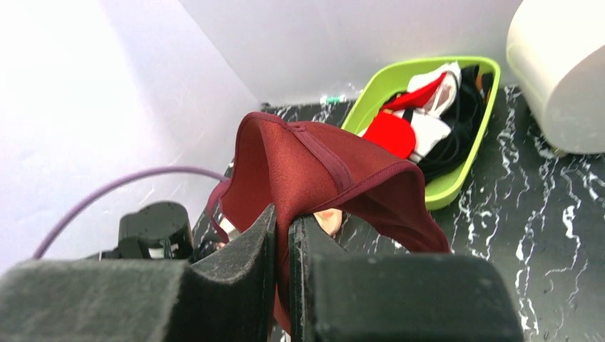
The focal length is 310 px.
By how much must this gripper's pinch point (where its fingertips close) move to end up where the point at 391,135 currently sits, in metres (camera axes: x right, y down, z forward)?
(0.166, -0.086, 0.403)

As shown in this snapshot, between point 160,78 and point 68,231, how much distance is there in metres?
0.42

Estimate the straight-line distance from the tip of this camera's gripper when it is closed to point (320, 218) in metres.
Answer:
0.49

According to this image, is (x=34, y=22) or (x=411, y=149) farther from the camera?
(x=34, y=22)

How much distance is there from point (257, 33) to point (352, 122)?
14.65 inches

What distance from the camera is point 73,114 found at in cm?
65.9

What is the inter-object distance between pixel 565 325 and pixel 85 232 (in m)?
0.88

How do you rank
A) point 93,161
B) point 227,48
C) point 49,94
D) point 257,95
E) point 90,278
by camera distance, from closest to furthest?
1. point 90,278
2. point 49,94
3. point 93,161
4. point 227,48
5. point 257,95

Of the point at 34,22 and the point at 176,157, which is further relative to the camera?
the point at 176,157

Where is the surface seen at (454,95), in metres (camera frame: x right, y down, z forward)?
(0.277, -0.145, 0.563)

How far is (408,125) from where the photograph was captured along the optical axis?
1.759 ft

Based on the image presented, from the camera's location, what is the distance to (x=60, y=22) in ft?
2.07

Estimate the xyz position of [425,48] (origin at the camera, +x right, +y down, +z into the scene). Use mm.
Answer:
(270, -278, 676)

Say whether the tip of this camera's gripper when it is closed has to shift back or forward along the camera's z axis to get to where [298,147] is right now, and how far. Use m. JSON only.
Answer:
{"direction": "back", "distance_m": 0.025}

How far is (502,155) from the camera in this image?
1.836ft

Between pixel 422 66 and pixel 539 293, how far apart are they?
49.5cm

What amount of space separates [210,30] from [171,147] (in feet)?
1.17

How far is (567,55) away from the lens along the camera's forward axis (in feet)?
1.20

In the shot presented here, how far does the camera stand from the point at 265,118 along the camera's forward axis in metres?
0.14

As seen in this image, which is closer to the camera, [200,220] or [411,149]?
[411,149]

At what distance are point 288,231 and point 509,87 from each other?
0.71m

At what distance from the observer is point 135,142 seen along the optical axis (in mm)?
765

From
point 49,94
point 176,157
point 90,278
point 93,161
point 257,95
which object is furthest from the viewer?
point 257,95

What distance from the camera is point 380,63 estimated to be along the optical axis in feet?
2.48

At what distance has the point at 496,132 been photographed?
23.24 inches

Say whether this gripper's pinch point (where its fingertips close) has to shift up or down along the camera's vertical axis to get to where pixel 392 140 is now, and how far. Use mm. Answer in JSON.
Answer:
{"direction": "up", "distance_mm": 78}

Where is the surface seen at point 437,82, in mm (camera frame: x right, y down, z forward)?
(251, -171, 573)
